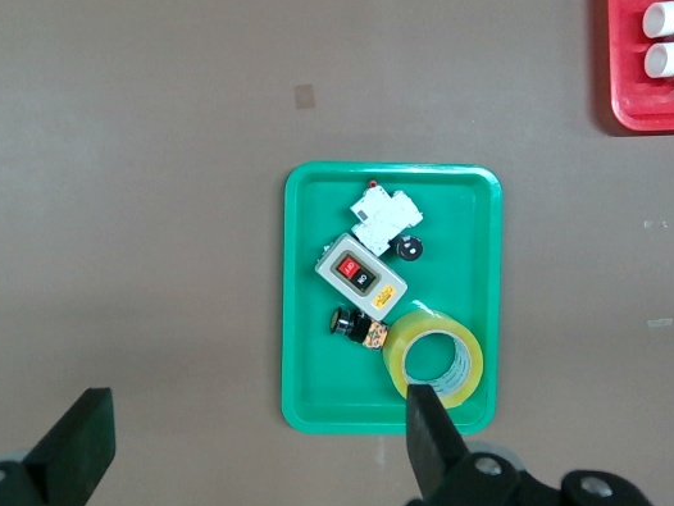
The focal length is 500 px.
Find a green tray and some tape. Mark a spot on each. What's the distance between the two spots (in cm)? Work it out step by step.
Green tray: at (336, 384), depth ~ 62.9 cm
Tape: at (459, 382), depth ~ 59.6 cm
Gap in the image plane ~ 14.6 cm
Depth gap = 62.9 - 59.6 = 3.3 cm
Total distance = sqrt(gap in the image plane**2 + depth gap**2) = sqrt(14.6**2 + 3.3**2) = 15.0 cm
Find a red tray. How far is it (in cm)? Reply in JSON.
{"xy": [646, 105], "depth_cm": 62.0}
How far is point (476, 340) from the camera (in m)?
0.587
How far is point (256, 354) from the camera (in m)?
0.630
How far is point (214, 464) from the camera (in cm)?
63.3
